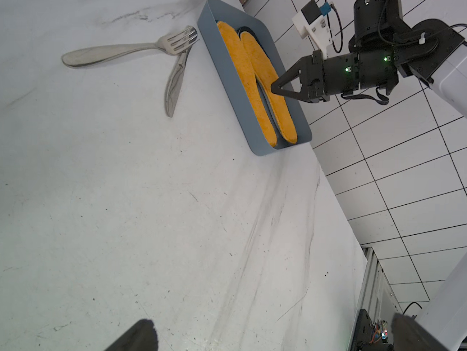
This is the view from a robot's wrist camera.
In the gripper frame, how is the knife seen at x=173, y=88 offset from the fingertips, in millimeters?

130 millimeters to the left; 53 millimeters up; 298 millimeters forward

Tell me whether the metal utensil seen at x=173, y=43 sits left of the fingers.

Yep

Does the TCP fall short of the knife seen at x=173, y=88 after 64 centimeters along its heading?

Nope

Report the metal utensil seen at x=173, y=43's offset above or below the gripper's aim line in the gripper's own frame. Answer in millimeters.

107 millimeters up

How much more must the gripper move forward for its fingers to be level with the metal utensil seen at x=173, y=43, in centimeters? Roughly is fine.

Roughly 35 centimeters

